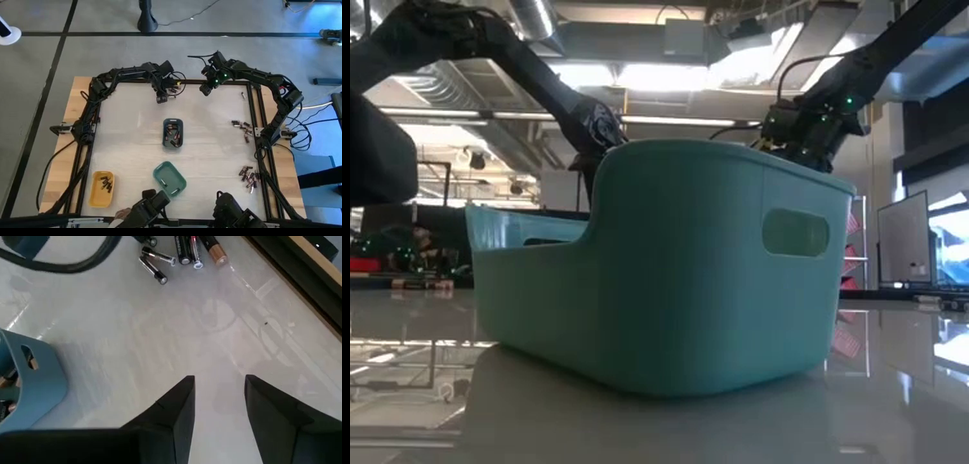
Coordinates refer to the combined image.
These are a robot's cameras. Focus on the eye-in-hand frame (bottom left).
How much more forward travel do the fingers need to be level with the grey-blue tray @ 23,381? ~3.2 inches.
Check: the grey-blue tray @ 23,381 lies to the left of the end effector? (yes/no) Yes.
